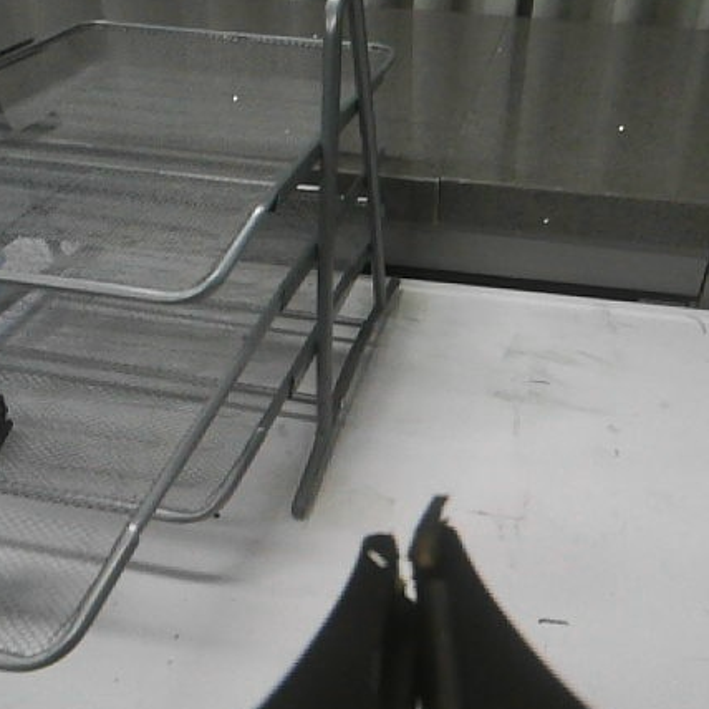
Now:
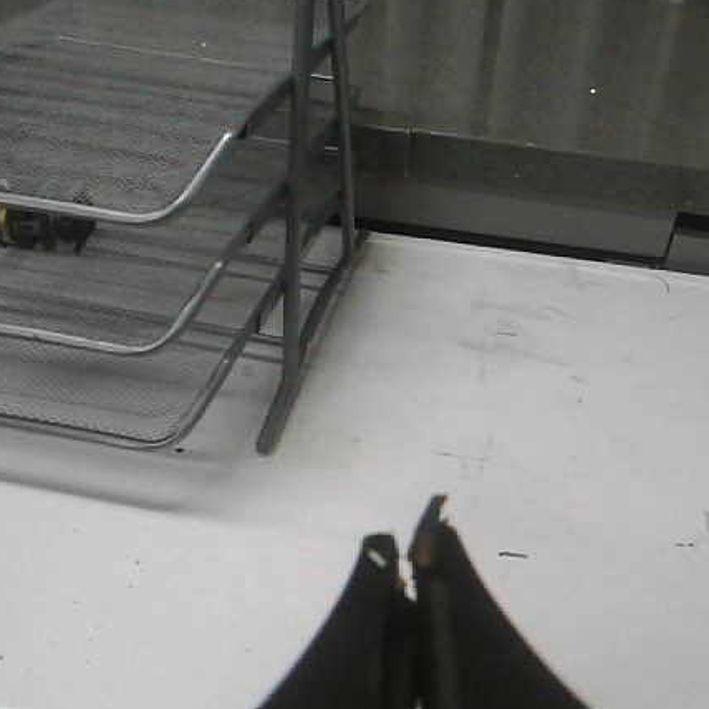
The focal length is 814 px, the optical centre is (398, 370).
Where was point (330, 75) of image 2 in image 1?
[358, 132]
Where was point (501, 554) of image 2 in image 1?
[540, 620]
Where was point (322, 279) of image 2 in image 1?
[354, 331]
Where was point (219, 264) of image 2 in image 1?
[253, 339]
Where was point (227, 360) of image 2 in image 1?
[262, 427]
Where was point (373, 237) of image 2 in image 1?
[404, 285]
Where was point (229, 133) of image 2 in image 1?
[260, 207]
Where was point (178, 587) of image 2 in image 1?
[217, 661]
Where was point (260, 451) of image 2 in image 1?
[296, 516]
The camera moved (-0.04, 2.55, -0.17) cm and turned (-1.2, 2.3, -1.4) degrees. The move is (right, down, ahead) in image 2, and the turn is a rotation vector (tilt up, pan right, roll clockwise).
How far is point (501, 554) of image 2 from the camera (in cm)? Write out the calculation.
Same point in image 1: (540, 620)
Lens distortion: small
Without the rotation = (540, 620) rotated by (1.2, -2.3, 1.4) degrees = (500, 603)
Parallax in y = 603 - 554 = 49 px
Pixels from centre = 603 - 370 = 233 px
Depth = (focal length * move down - pixels from centre * move ahead) / parallax = (814 * 2.55 - 233 * (-0.17)) / 49 = (2075.7 - (-39.61)) / 49 = 2115.31 / 49 = 43.2 cm
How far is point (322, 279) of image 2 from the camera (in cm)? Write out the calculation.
Same point in image 1: (354, 331)
Lens distortion: small
Without the rotation = (354, 331) rotated by (1.2, -2.3, 1.4) degrees = (322, 312)
Parallax in y = 312 - 279 = 33 px
Pixels from centre = 312 - 370 = -58 px
Depth = (focal length * move down - pixels from centre * move ahead) / parallax = (814 * 2.55 - (-58) * (-0.17)) / 33 = (2075.7 - 9.86) / 33 = 2065.84 / 33 = 62.6 cm
